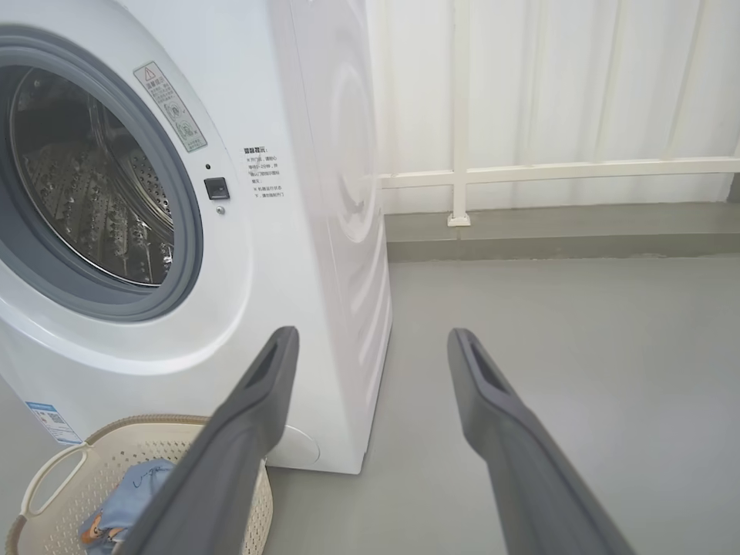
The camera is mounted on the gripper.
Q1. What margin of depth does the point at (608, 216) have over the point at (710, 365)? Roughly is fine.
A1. 555 millimeters

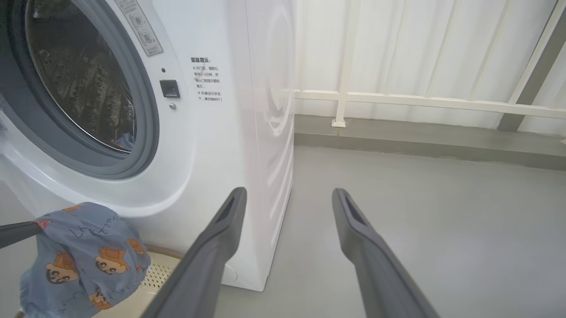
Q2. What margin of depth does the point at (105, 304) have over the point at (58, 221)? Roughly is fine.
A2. 55 millimeters

